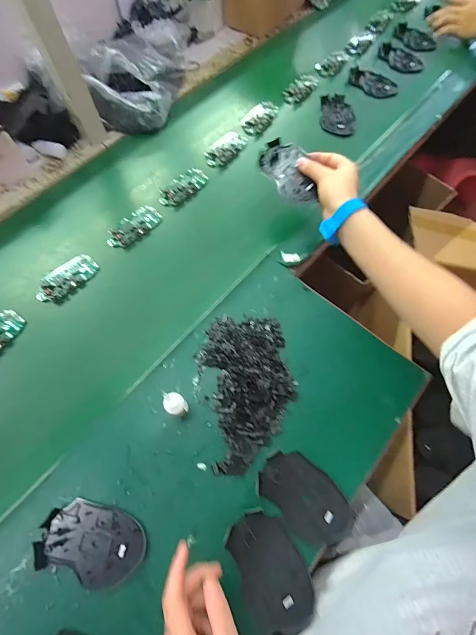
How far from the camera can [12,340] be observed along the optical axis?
1.488 feet

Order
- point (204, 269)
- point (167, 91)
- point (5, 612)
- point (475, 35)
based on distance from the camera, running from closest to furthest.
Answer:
point (5, 612) → point (204, 269) → point (167, 91) → point (475, 35)

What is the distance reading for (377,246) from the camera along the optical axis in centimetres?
39.9

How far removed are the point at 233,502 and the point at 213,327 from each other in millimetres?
226

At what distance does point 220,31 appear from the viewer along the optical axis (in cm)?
78.0

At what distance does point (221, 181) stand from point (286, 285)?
0.832 feet

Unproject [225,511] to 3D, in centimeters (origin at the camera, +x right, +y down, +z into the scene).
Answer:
(-1.5, 23.0, 36.2)

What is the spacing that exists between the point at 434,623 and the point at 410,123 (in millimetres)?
755

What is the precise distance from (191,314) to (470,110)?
1120 mm

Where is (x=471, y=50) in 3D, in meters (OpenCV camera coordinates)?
(0.577, -0.659, 0.760)

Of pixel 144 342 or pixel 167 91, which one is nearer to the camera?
pixel 144 342

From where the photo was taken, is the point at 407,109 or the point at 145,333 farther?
the point at 407,109

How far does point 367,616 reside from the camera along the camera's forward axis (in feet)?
0.783

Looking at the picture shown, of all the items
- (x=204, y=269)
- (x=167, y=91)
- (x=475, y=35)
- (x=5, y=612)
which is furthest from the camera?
(x=475, y=35)

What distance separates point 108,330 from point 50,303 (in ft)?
0.338

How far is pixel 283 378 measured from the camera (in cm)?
41.7

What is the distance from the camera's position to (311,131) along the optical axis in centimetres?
64.5

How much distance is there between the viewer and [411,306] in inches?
15.43

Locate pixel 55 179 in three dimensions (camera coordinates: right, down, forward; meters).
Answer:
(-0.346, -0.260, 0.580)

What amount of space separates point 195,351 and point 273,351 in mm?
112

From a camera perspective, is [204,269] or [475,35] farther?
[475,35]

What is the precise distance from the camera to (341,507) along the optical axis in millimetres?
359

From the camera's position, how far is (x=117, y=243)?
20.34 inches
